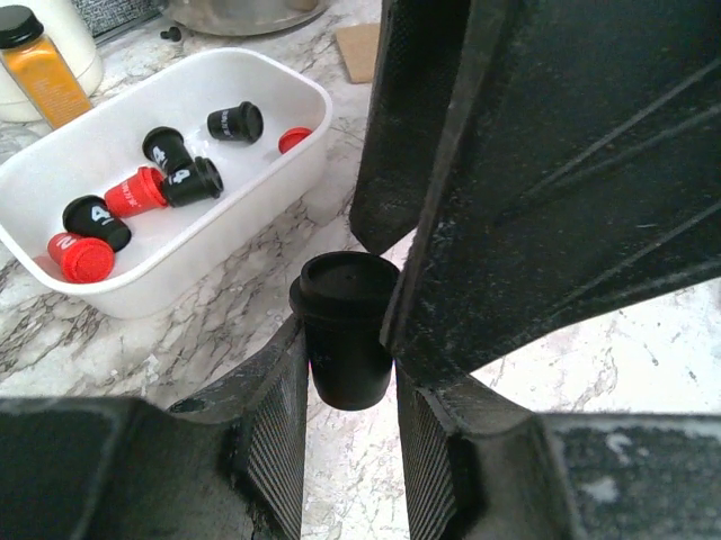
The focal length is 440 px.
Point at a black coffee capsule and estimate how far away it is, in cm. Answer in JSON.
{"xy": [341, 291], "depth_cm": 12.5}
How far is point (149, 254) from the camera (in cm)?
34.6
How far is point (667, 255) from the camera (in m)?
0.07
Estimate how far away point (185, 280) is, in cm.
31.3
